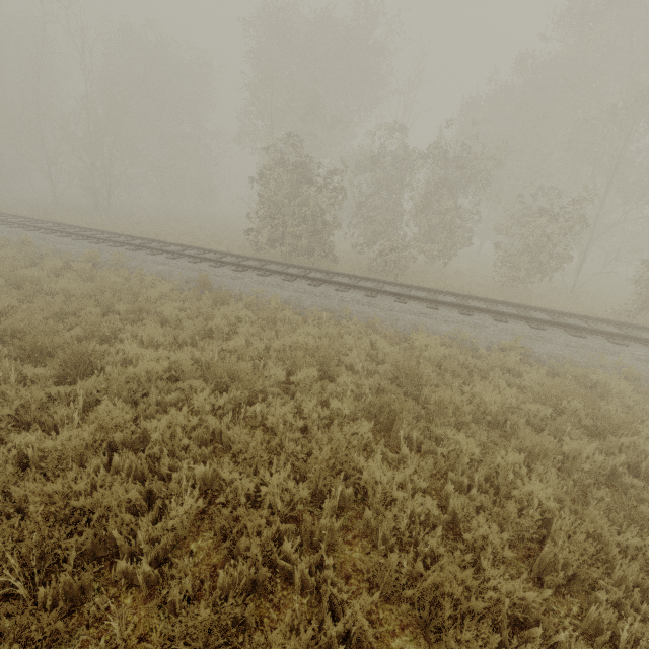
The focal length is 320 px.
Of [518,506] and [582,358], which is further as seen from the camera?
[582,358]

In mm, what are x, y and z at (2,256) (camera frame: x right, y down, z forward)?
(-11108, -2362, 11195)

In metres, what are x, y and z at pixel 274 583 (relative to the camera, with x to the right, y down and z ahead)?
(-0.45, 2.30, 2.88)

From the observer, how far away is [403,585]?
3.06 m

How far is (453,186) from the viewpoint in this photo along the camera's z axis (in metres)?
16.3

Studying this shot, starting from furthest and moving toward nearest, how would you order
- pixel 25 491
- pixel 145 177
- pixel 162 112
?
pixel 145 177, pixel 162 112, pixel 25 491

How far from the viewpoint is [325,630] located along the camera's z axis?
2.54 meters

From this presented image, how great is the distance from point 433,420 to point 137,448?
4.53 meters

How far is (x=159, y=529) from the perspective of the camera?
127 inches

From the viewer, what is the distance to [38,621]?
2.33 meters

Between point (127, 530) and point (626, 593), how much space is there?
199 inches

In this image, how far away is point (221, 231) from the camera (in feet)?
79.0

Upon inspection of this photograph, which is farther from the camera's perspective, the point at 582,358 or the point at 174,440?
the point at 582,358

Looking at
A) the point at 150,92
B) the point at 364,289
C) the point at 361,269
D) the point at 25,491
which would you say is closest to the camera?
the point at 25,491

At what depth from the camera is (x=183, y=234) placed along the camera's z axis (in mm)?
19766

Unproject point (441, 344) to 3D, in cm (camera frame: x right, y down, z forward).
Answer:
(310, 52, 860)

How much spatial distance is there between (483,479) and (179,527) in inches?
146

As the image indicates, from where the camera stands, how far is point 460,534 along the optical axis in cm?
383

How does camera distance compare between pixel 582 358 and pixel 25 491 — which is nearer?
pixel 25 491

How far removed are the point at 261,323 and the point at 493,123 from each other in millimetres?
22867

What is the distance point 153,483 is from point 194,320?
4.73 metres

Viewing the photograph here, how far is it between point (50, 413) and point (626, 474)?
27.6ft

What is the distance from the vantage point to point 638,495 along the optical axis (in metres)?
4.22
